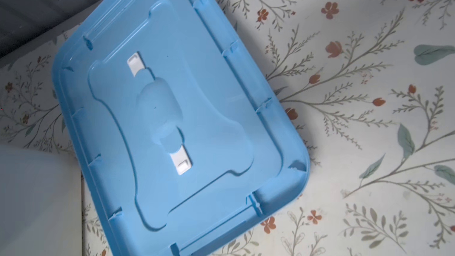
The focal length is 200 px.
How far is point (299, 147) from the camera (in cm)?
19.5
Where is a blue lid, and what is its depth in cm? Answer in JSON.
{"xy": [191, 151], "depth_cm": 23.0}
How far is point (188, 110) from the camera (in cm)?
23.5
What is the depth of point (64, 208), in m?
0.242
